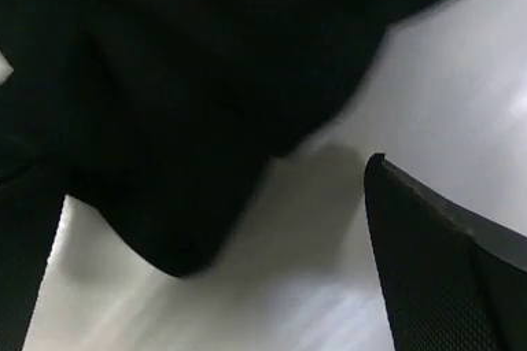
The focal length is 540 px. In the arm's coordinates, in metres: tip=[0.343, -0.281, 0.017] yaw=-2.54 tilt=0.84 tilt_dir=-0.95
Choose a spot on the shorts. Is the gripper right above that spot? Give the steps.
Shorts: at (177, 45)
Going straight down, the gripper lands at: (211, 165)
Offset right in the image: about -0.009 m
Offset up in the image: about 0.033 m
Image right, in the arm's axes = (cos(yaw), sin(yaw)) = (cos(-2.54), sin(-2.54)) = (-0.824, -0.566)
Image up, in the arm's axes = (-sin(yaw), cos(yaw)) = (0.566, -0.824)
Move = offset right * image right + offset up * image up = -0.009 * (-0.824, -0.566) + 0.033 * (0.566, -0.824) = (0.026, -0.022) m
Target = tip + move = (0.343, -0.281) + (0.026, -0.022) = (0.369, -0.303) m
Distance to move = sqrt(0.026^2 + (-0.022)^2) = 0.034 m
Lined up (within 0.02 m)? 0.034 >= 0.02, so no
